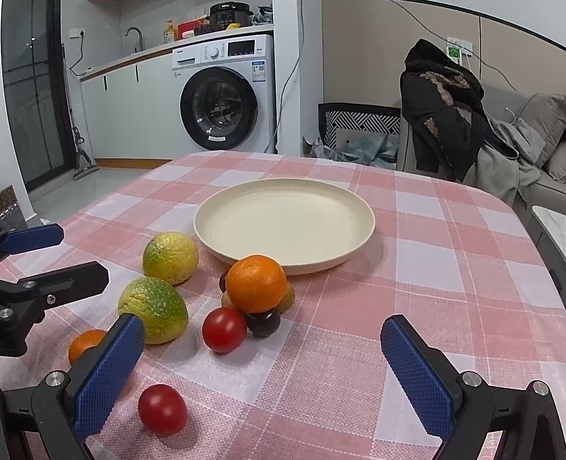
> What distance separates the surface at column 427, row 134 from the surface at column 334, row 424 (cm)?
Close to 99.8 cm.
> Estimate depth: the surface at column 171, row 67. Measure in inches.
53.9 in or so.
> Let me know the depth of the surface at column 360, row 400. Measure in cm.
About 15.0 cm.
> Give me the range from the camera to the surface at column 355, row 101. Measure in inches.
I'd say 66.4 in.
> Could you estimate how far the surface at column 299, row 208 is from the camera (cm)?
I'd estimate 36.2 cm.
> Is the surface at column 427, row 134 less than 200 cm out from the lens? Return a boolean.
True
